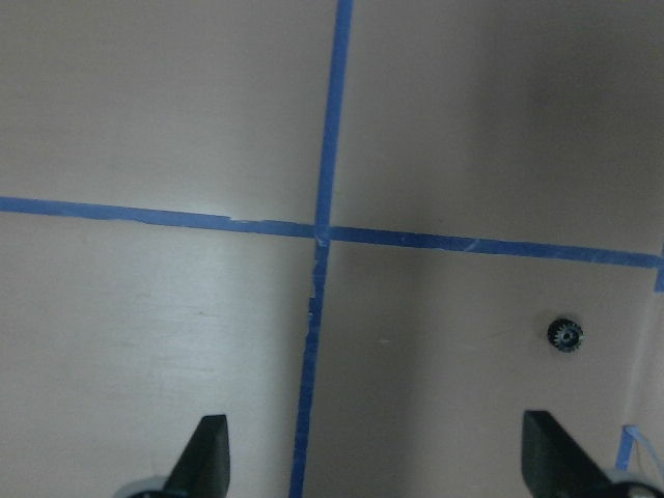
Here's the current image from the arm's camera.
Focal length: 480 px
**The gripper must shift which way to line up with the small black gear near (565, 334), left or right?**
right

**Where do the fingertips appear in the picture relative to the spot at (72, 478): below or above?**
above

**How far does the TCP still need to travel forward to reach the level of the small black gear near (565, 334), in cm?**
approx. 17.6 cm

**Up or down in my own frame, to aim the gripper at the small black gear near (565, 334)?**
down

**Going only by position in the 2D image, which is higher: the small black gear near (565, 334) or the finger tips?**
the small black gear near (565, 334)

